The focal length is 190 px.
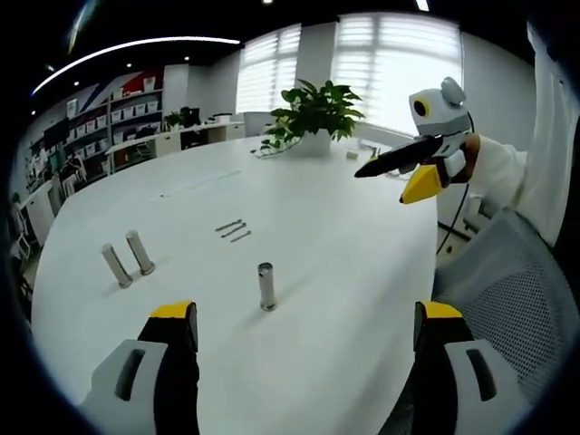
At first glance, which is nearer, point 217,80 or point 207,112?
point 217,80

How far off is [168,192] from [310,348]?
0.49 metres

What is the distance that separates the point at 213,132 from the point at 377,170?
3.56 metres

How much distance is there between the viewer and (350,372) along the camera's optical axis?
138 millimetres

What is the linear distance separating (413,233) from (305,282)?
266mm

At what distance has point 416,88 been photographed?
5.095 ft

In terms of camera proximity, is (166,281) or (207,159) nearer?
(166,281)

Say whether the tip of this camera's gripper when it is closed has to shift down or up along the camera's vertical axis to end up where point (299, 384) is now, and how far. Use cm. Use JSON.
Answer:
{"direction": "down", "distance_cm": 8.9}

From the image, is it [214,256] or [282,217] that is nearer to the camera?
[214,256]

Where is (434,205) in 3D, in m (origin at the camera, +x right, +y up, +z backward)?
(0.428, 0.051, -0.515)

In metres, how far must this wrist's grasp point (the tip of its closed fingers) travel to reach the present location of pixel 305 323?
0.09

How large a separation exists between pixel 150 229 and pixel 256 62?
408.0cm

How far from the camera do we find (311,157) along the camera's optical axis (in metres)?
0.81

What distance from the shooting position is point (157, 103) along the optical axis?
298.3 centimetres

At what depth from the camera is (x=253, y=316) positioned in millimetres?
185

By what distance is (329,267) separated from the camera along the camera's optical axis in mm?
262

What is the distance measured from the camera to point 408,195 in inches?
5.85

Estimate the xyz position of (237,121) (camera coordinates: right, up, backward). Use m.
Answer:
(-1.206, 1.849, -3.090)

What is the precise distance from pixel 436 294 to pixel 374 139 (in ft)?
7.64

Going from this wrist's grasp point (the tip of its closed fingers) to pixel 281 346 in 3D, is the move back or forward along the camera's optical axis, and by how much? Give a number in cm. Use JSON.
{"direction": "forward", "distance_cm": 4.4}

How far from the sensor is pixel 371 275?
9.95 inches

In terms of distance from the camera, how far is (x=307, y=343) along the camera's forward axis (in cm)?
16.5

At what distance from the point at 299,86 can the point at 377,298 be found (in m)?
3.10

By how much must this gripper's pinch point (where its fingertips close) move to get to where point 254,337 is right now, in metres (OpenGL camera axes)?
(-0.052, -0.060, -0.048)

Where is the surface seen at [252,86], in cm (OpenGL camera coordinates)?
(-100.5, 269.6, -305.7)

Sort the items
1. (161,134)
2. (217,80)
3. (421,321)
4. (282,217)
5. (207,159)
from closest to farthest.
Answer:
(421,321)
(282,217)
(207,159)
(161,134)
(217,80)

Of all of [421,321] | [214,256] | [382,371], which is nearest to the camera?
[421,321]
